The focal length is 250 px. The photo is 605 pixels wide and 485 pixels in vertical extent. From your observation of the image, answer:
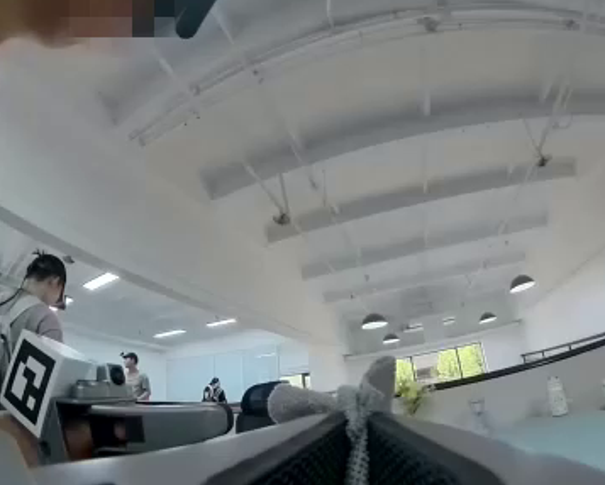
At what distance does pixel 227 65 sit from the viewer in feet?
6.247

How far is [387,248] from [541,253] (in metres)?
3.643

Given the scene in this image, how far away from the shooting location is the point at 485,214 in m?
3.969

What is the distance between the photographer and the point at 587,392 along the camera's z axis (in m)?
0.604

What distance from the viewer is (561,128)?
200.4 cm

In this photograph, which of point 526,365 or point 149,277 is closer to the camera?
point 526,365

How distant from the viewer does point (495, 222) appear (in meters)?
4.146

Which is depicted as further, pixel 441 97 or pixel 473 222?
pixel 473 222

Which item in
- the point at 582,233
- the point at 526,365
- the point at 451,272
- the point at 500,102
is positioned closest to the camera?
the point at 526,365

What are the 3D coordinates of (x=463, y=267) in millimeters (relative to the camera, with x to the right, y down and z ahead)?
(3674, 486, 5106)

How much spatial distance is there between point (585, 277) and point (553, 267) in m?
0.968

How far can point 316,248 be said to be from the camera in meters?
4.762

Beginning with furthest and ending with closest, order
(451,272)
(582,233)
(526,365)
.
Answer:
(451,272) > (582,233) > (526,365)

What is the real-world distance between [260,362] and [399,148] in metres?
4.901

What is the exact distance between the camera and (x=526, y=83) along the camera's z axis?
1980 mm

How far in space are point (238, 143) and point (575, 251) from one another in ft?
18.826

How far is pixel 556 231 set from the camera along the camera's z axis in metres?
3.623

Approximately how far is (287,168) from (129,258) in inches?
74.70

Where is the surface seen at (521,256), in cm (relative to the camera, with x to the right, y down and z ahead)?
(500.5, 17.1, 457.9)

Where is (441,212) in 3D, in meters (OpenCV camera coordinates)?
(2.352, -0.575, 3.996)

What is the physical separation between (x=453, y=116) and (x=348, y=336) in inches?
216.99

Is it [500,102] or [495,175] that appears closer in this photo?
[500,102]

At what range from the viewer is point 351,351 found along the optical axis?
601.7 centimetres
